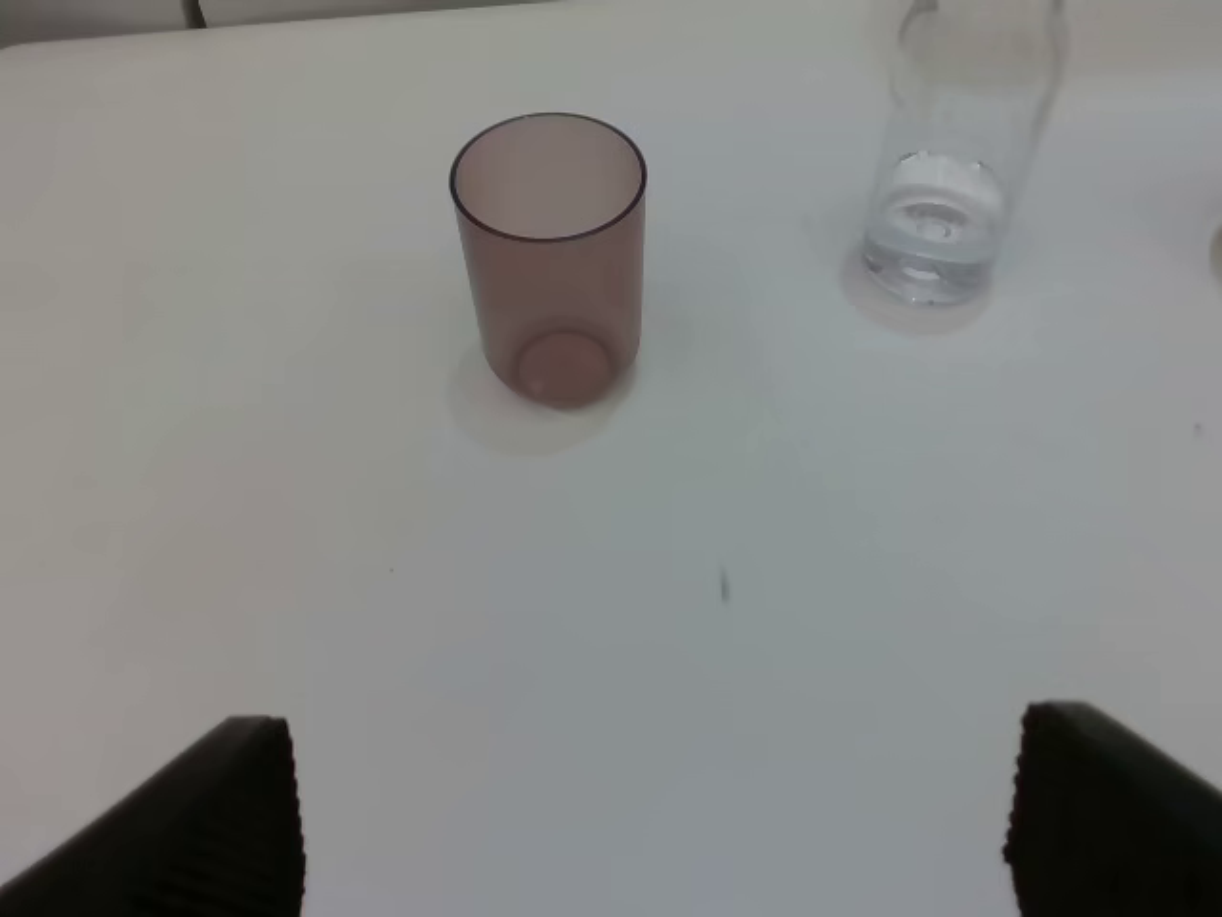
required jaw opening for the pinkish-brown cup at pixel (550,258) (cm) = 6.6
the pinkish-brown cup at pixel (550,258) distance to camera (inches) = 16.0
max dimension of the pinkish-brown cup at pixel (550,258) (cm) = 11.3
